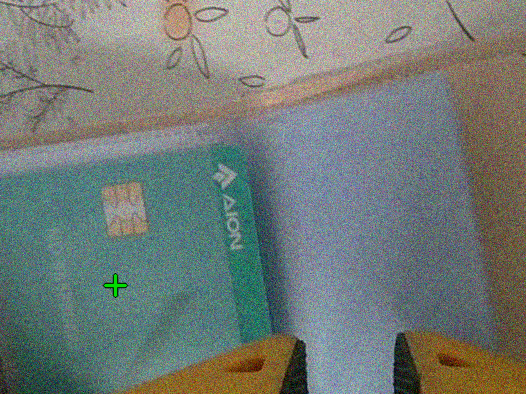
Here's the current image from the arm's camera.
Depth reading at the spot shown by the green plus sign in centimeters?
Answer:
12.7 centimetres
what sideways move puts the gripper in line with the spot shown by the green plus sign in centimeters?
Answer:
5.3 centimetres left
